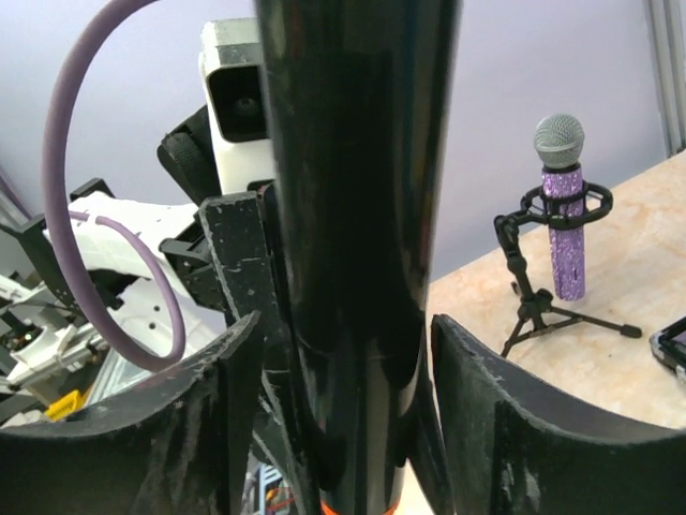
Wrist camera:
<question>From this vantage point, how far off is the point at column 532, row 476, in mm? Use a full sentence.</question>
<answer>Measured from the camera, the point at column 532, row 476 is 64mm away.</answer>
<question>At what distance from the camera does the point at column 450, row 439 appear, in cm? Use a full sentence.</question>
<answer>The point at column 450, row 439 has a depth from the camera of 11.5cm.</answer>
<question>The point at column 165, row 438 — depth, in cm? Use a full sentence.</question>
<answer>From the viewpoint of this photo, the point at column 165, row 438 is 6.9cm away.</answer>
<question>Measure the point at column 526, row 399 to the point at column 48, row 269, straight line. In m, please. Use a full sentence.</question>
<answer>The distance separating the point at column 526, row 399 and the point at column 48, row 269 is roughly 0.494m.</answer>
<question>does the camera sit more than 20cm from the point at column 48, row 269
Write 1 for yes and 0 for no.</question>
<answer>1</answer>
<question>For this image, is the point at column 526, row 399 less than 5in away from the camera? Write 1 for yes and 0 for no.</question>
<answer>1</answer>
